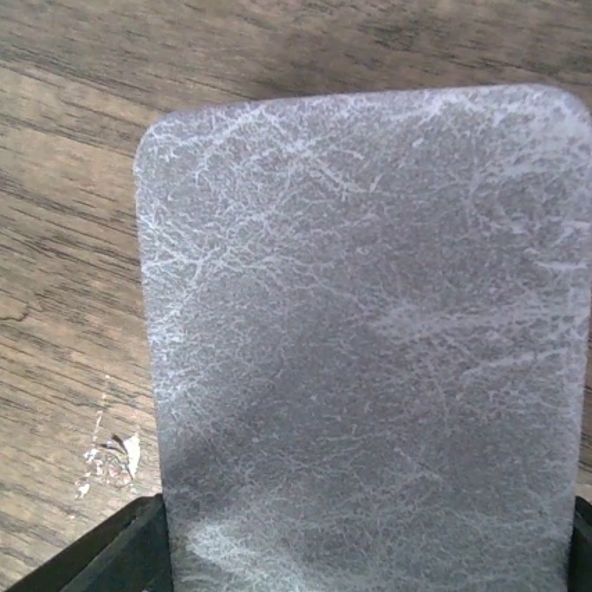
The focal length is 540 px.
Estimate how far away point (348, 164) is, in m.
0.07
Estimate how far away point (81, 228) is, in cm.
12.0
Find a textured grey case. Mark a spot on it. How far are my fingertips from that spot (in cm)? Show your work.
Where the fingertips would meet: pixel (358, 528), depth ≈ 9.5 cm
Textured grey case: pixel (365, 361), depth ≈ 7.2 cm
Forward = object depth - fingertip depth = 7.2 - 9.5 = -2.3 cm
Right of the fingertips ≈ 0.1 cm
Down from the fingertips ≈ -3.1 cm
Straight-line distance = sqrt(forward^2 + right^2 + down^2) = sqrt((-2.3)^2 + 0.1^2 + (-3.1)^2) = 3.9 cm
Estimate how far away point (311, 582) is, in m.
0.08
